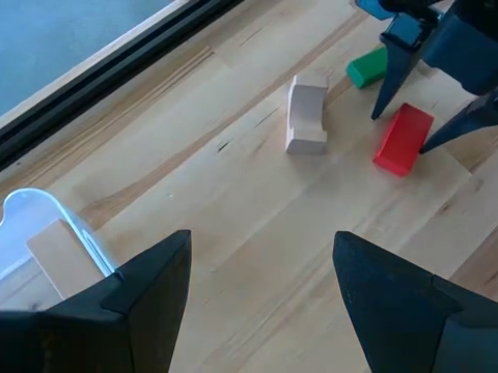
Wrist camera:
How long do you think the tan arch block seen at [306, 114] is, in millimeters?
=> around 72 mm
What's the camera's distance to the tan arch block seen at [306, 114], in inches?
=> The depth is 11.9 in.
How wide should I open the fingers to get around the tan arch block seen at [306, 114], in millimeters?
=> 32 mm or so.
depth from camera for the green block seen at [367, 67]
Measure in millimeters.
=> Close to 314 mm.
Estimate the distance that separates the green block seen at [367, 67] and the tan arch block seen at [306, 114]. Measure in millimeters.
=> Roughly 77 mm in a straight line.
